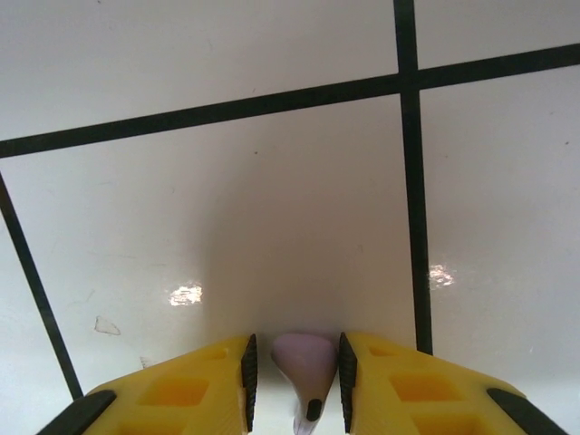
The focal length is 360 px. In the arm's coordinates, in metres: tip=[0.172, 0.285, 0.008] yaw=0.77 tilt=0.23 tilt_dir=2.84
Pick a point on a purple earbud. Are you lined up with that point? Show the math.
Purple earbud: pixel (305, 360)
Spot straight below the gripper: (297, 353)
Offset right in the image: about 0.003 m
Offset up in the image: about 0.001 m
Image right, in the arm's axes = (cos(yaw), sin(yaw)) = (cos(0.77), sin(0.77)) = (0.718, 0.696)
Image up, in the arm's axes = (-sin(yaw), cos(yaw)) = (-0.696, 0.718)
Move = offset right * image right + offset up * image up = 0.003 * (0.718, 0.696) + 0.001 * (-0.696, 0.718) = (0.001, 0.003) m
Goal = tip + move = (0.172, 0.285) + (0.001, 0.003) = (0.173, 0.288) m
Distance to move = sqrt(0.001^2 + 0.003^2) = 0.003 m
Lined up (within 0.02 m)? 0.003 < 0.02, so yes
